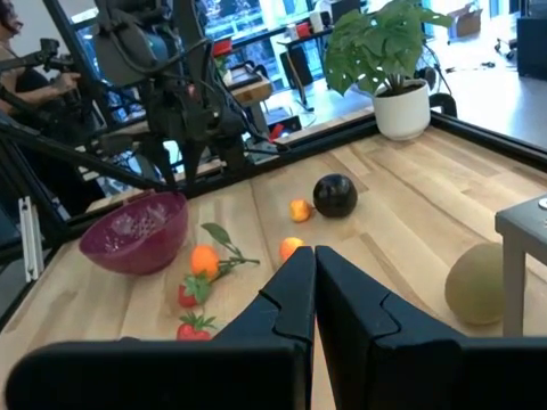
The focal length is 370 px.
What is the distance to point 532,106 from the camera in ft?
8.510

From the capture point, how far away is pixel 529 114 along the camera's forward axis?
2485 mm

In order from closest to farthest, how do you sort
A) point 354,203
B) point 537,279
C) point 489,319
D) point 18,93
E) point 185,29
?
point 489,319
point 537,279
point 354,203
point 185,29
point 18,93

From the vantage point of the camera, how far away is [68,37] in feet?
5.383

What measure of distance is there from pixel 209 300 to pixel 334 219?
0.623 feet

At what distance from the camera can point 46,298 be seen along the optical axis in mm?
543

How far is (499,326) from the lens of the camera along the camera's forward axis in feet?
0.915

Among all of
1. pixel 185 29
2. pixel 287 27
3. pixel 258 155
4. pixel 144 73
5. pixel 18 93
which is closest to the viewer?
pixel 144 73

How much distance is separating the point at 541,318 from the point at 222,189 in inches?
21.12

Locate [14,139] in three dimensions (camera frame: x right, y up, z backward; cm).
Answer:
(-42.8, 10.8, -62.3)

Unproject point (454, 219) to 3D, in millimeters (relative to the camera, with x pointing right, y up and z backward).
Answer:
(205, -16, -415)

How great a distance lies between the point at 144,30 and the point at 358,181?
1.148 feet

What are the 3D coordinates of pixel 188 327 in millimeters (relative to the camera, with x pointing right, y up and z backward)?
(-80, -116, -355)

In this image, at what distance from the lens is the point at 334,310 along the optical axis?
7.9cm

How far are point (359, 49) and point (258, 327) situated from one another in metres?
0.575

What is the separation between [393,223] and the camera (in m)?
0.443

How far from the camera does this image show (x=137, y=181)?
0.676m

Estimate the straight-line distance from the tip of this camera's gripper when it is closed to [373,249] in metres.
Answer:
0.321

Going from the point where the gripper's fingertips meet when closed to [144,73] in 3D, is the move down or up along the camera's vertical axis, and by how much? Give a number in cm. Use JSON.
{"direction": "up", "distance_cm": 15.8}

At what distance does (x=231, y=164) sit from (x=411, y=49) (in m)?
0.365

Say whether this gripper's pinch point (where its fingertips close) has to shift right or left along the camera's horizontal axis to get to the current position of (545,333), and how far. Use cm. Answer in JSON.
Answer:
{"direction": "right", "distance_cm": 18.6}

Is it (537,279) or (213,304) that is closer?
(537,279)

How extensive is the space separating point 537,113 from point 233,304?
9.379 ft

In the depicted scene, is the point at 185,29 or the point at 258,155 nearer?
the point at 185,29

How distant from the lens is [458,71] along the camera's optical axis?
389.1 cm

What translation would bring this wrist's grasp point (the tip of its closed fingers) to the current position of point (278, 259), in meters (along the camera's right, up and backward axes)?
(-0.007, -0.048, -0.344)

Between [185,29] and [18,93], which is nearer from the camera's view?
[185,29]
